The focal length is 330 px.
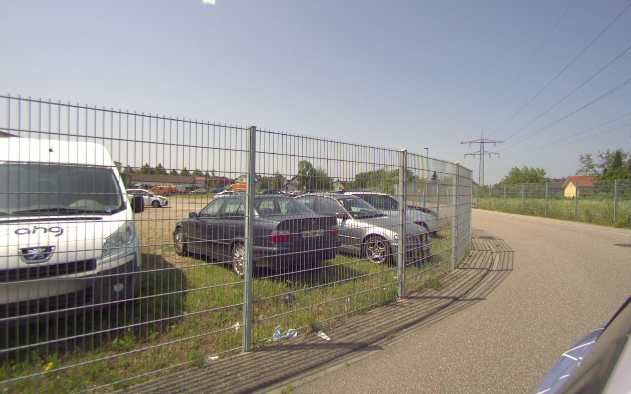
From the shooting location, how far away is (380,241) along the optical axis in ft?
22.2

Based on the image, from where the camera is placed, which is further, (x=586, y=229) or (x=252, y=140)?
(x=586, y=229)

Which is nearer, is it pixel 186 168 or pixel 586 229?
pixel 186 168

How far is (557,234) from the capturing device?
12.0 meters

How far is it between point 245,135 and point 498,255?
7.63 metres

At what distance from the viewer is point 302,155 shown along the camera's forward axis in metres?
3.50

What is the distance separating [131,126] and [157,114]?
216 mm

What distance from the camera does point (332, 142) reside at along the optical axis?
148 inches

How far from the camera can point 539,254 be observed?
826 cm

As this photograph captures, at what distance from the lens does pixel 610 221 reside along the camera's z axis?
15.4m

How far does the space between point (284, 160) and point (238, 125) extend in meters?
0.59

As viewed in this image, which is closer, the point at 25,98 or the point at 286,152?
the point at 25,98

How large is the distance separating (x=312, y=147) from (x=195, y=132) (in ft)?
4.69

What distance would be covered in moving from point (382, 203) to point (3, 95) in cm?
362

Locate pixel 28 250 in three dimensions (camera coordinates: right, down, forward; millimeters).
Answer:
(-2513, 489, 2902)

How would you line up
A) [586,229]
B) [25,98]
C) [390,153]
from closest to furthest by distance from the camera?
[25,98]
[390,153]
[586,229]

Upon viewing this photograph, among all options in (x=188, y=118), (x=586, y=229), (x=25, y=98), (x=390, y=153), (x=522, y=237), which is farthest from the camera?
(x=586, y=229)

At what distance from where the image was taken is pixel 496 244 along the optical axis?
32.6 feet

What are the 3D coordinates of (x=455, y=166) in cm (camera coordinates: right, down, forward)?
(292, -52, 660)

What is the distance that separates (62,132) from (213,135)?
104 centimetres

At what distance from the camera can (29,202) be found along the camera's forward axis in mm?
4692

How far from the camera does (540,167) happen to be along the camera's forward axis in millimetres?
71231

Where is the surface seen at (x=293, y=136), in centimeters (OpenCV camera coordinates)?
(-18, -56, 336)
